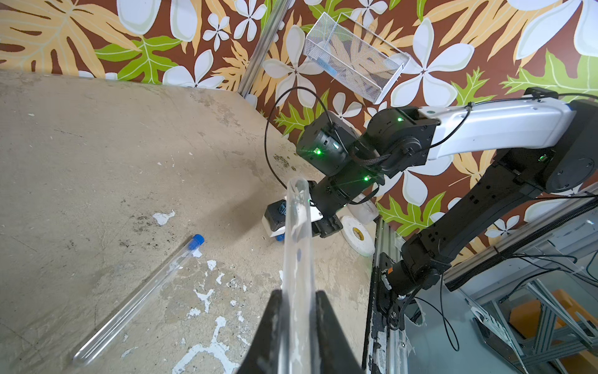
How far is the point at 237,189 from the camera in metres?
0.45

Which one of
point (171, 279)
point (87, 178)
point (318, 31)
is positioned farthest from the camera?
point (318, 31)

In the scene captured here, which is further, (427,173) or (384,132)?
(427,173)

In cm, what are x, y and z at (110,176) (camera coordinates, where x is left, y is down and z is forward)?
(27.4, -1.1, 30.6)

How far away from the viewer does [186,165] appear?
40.6 centimetres

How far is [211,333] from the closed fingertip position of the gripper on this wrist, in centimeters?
22.1

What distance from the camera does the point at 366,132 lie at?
1.042 ft

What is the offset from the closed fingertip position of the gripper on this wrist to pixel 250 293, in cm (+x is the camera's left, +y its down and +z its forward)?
(7.0, 10.2, 21.8)

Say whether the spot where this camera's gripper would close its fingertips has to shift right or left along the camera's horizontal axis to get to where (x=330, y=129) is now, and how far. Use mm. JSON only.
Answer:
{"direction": "right", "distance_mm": 42}

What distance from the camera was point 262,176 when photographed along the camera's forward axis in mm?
531

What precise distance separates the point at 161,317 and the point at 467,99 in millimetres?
817

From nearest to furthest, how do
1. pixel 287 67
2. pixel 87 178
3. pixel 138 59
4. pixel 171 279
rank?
pixel 171 279
pixel 87 178
pixel 138 59
pixel 287 67

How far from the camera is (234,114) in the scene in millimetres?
666

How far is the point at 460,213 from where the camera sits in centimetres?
40.0

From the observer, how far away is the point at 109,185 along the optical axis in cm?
29.6

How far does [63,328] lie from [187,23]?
610mm

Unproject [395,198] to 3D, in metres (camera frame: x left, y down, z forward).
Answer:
(-0.351, 0.045, 0.754)

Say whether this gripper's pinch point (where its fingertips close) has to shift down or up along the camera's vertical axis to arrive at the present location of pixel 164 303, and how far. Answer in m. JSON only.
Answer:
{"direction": "down", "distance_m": 0.079}

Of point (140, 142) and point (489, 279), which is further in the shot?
point (489, 279)

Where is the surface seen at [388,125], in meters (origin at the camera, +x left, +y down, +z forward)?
(-0.122, -0.075, 0.282)

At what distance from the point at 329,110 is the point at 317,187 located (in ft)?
1.63

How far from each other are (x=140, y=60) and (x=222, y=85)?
0.996ft

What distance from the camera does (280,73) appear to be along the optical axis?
2.641 ft

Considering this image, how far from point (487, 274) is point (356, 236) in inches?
19.77

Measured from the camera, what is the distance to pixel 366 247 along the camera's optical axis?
0.58 meters

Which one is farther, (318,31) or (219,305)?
(318,31)

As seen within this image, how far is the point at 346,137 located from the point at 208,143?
34.9 cm
